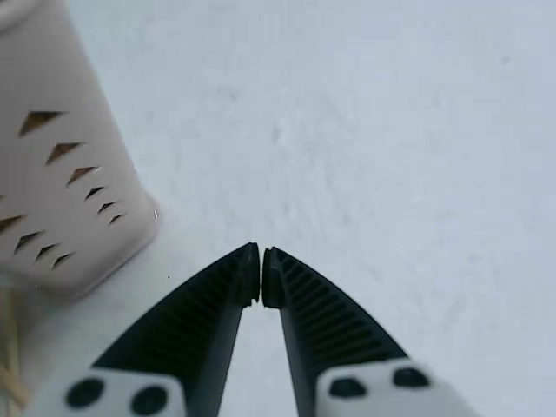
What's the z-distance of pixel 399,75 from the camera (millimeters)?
approx. 267 mm
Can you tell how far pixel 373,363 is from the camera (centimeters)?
approx. 8.3 cm
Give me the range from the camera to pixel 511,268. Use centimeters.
approx. 23.2 cm
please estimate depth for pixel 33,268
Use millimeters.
approx. 153 mm
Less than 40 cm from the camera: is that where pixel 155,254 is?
yep
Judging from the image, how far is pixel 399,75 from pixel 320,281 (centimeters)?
approx. 19.9 cm
